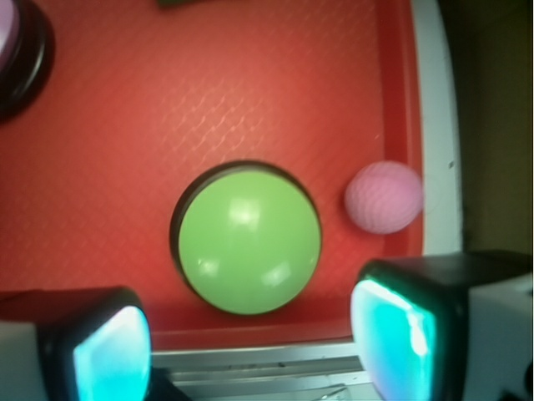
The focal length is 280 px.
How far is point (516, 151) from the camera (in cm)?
15.8
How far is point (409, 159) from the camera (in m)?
0.17
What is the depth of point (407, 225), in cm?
14.9
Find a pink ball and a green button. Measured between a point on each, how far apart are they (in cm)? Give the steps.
Pink ball: at (384, 196), depth ≈ 14.3 cm
Green button: at (248, 238), depth ≈ 13.6 cm
Offset across the image ≈ 7.4 cm
Depth offset = 14.3 - 13.6 = 0.7 cm
Straight-line distance = sqrt(offset across the image^2 + depth offset^2) = sqrt(7.4^2 + 0.7^2) = 7.4 cm
